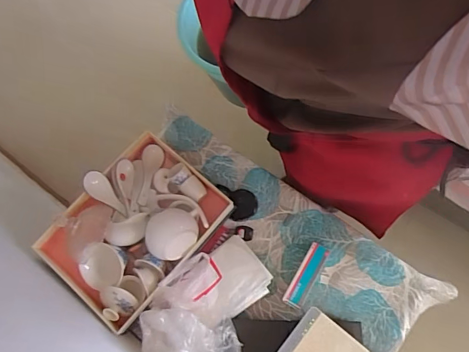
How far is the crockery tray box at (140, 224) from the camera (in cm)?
65.9
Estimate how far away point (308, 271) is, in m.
0.645
